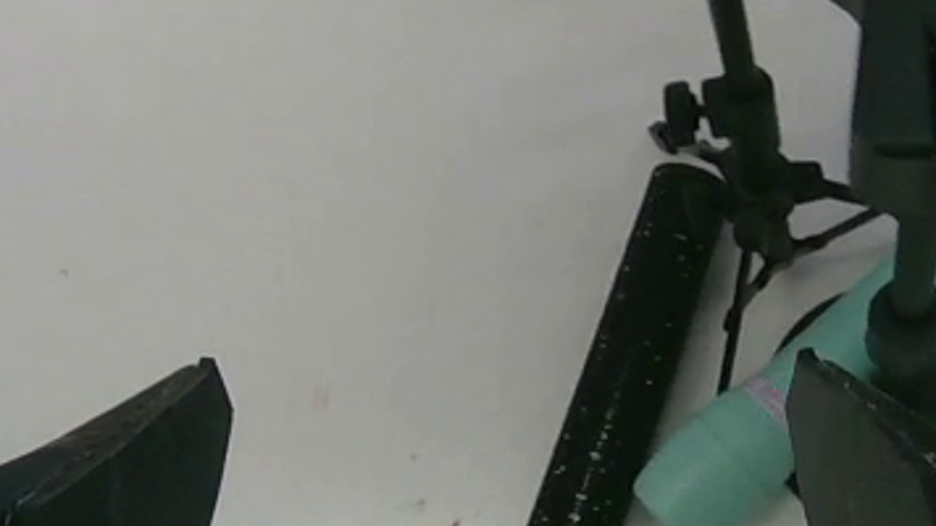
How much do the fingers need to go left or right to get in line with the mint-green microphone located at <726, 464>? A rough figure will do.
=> right 8 centimeters
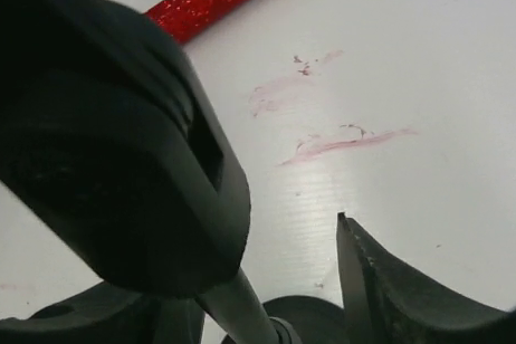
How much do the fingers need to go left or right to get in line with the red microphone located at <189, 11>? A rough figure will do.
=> left 8 centimeters
